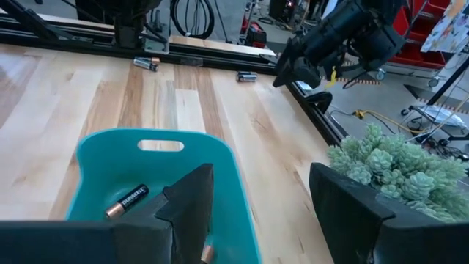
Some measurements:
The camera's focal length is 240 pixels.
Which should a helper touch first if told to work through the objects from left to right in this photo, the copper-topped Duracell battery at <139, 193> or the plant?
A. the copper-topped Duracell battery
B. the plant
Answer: A
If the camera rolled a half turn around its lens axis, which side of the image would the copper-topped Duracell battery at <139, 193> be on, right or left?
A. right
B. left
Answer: A
